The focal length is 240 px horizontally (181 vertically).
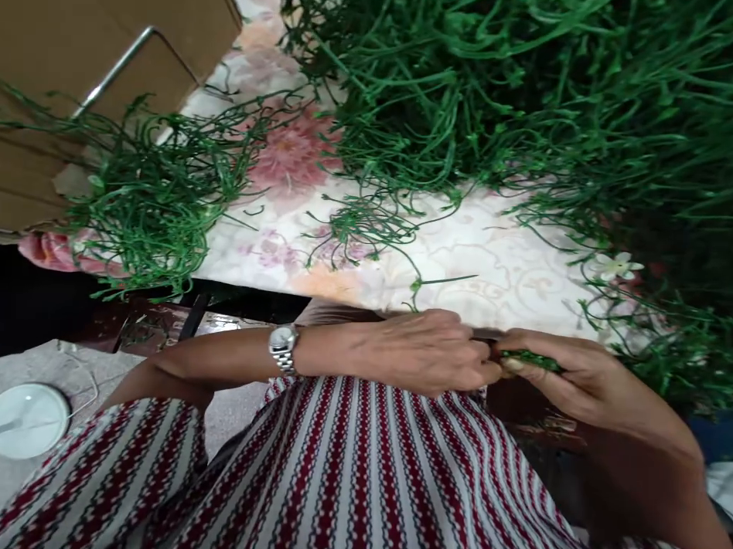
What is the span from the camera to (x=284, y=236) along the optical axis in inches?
9.91

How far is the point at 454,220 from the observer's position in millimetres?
253

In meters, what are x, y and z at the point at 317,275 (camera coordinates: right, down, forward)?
(-0.050, 0.001, 0.246)

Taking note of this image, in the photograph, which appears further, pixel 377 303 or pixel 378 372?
pixel 377 303

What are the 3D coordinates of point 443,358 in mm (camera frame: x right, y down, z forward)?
(51, 74, 167)

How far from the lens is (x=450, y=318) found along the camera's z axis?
0.631ft

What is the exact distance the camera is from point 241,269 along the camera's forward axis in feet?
0.805

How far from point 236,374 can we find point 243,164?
26.2cm

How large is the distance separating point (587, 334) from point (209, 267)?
1.233ft

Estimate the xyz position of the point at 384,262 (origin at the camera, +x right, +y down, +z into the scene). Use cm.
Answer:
(1.7, -1.5, 24.5)

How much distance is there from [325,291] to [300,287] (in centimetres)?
2.7

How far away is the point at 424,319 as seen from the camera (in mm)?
188

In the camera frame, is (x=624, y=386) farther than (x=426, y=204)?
No

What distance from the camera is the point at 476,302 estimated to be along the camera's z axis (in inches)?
9.47

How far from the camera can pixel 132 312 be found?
0.531m

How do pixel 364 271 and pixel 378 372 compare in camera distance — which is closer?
pixel 378 372

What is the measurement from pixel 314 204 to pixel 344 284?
117 millimetres

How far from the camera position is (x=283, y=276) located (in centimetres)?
24.7

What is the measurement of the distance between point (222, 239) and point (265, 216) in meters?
0.057

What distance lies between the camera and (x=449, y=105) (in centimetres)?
15.2

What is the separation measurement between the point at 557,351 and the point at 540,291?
8.4cm
